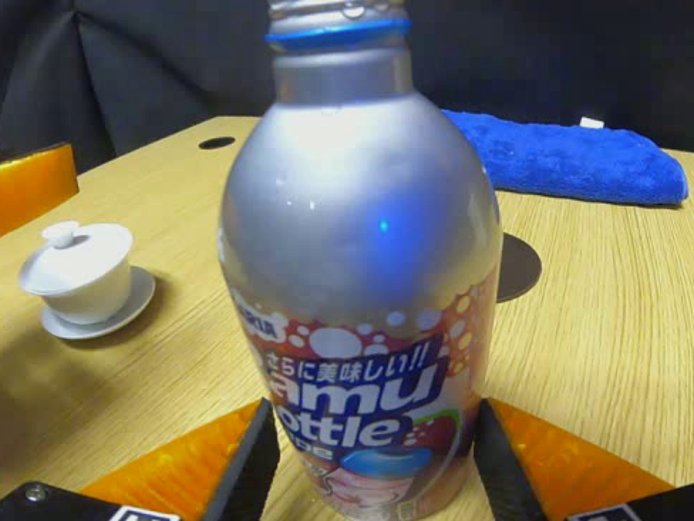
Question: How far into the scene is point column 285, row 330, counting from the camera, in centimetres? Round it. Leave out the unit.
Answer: 9

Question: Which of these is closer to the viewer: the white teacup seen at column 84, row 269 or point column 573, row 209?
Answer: white teacup seen at column 84, row 269

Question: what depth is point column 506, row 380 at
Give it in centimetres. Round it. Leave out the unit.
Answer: 21

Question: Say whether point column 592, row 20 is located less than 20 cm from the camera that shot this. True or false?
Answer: false

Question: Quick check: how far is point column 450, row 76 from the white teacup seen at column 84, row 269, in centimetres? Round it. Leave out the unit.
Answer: 45

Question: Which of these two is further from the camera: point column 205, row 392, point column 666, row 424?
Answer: point column 205, row 392

